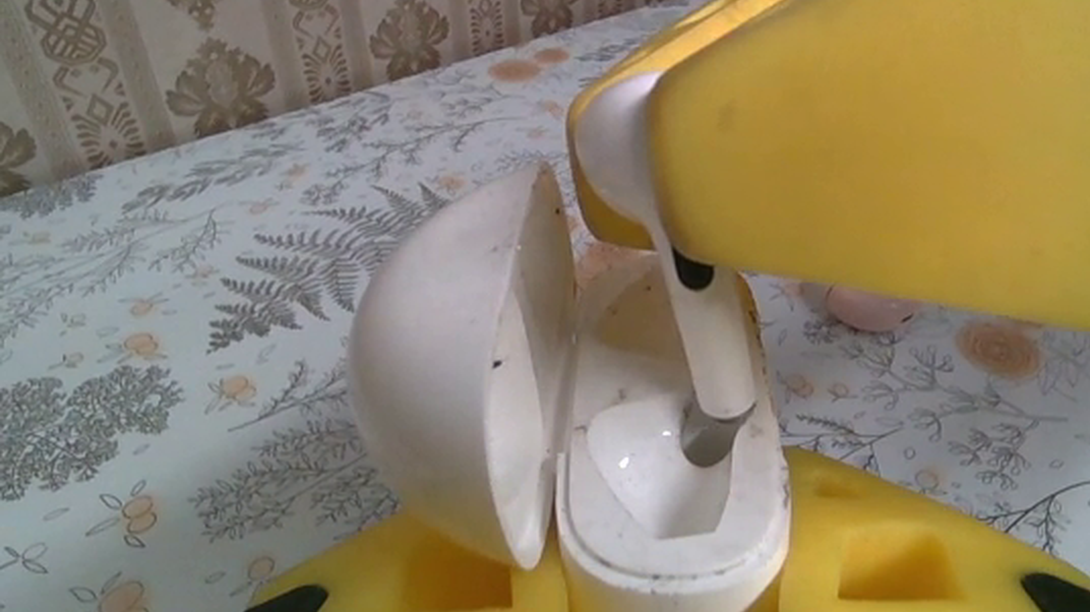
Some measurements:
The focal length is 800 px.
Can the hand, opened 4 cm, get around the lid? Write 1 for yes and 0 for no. 1
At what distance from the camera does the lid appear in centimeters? 6.2
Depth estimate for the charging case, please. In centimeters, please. 6.3
